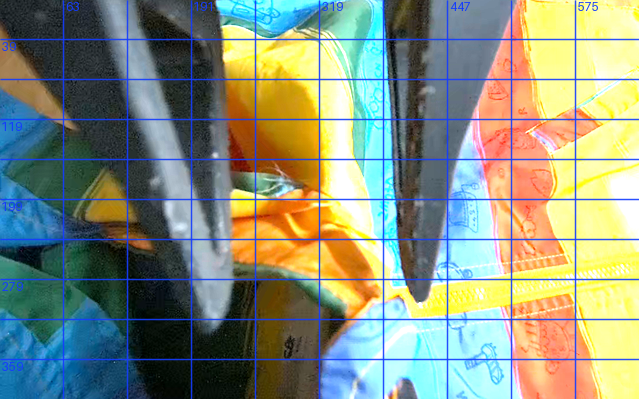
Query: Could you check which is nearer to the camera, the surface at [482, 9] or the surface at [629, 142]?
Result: The surface at [482, 9].
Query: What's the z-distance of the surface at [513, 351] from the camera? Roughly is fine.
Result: 0.23 m.
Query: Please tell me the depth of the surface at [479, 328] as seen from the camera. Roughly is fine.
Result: 0.23 m.
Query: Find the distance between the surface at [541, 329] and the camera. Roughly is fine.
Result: 0.23 m.
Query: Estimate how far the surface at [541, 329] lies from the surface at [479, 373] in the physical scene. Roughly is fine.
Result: 0.05 m.
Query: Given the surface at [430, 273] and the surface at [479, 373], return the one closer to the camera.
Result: The surface at [430, 273].
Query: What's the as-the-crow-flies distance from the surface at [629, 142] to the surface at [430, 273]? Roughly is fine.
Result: 0.29 m.
